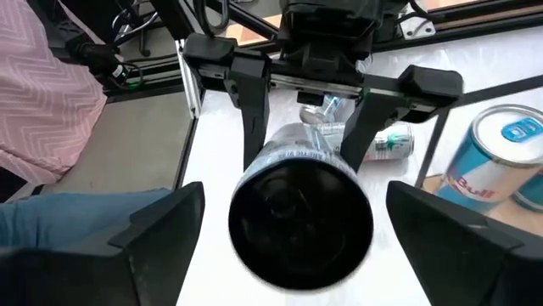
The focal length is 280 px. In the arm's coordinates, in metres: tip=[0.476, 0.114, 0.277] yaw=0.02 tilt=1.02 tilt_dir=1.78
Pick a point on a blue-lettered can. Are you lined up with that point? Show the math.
Blue-lettered can: pixel (529, 195)
Where the gripper would land, going straight down: (302, 212)
Error right in the picture ≈ 0.192 m
Error up in the picture ≈ 0.076 m
Picture right, in the arm's axes = (cos(yaw), sin(yaw)) = (cos(0.02), sin(0.02)) = (1.000, 0.020)
Picture up, in the arm's axes = (-sin(yaw), cos(yaw)) = (-0.020, 1.000)
Move = error right × picture right + error up × picture up = 0.192 × (1.000, 0.020) + 0.076 × (-0.020, 1.000) = (0.190, 0.080) m
Goal = tip + move = (0.476, 0.114) + (0.190, 0.080) = (0.666, 0.194) m
Length of the move = √(0.190² + 0.080²) = 0.206 m
Lined up (within 0.02 m)? 0.206 ≥ 0.02, so no
